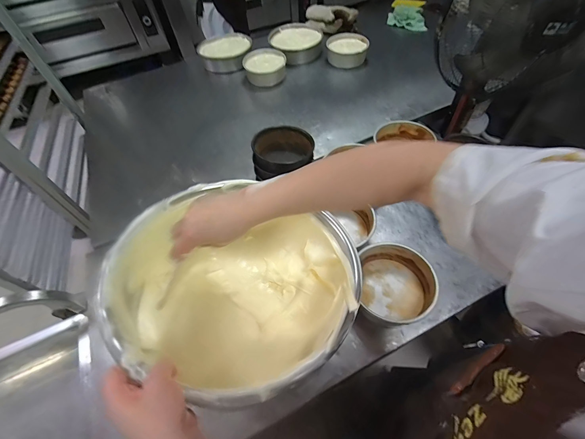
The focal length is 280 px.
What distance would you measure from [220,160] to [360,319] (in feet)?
2.317

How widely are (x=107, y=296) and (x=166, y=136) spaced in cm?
89.6

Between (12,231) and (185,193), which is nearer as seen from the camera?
(185,193)

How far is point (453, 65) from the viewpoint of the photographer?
82.8 centimetres

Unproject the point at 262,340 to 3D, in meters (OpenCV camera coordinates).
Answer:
(-0.048, 0.198, 0.461)

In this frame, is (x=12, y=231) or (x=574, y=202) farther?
(x=12, y=231)

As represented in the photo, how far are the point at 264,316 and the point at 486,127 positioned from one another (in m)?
1.862

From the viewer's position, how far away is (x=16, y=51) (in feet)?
3.457

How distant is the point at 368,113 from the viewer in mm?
1089

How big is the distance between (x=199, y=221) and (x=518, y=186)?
0.325m

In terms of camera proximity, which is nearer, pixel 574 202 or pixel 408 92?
pixel 574 202

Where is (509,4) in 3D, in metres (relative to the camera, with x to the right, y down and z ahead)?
(0.504, -0.500, 0.655)

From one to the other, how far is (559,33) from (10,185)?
214.8cm

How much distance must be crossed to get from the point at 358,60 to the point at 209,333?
1.323 m

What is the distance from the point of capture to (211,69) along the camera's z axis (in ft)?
4.394

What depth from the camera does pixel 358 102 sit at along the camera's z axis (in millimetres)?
1139

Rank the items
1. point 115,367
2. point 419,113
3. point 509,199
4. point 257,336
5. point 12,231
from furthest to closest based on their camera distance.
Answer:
point 12,231 → point 419,113 → point 257,336 → point 115,367 → point 509,199

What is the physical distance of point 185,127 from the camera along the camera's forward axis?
120.9 centimetres

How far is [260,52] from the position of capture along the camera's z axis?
125.5 cm

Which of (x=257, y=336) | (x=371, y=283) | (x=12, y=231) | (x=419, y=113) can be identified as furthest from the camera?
(x=12, y=231)

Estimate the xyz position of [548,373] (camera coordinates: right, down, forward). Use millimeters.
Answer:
(188, 114, 208)

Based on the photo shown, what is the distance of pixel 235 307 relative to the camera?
492 mm

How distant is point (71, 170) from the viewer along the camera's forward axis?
1146mm
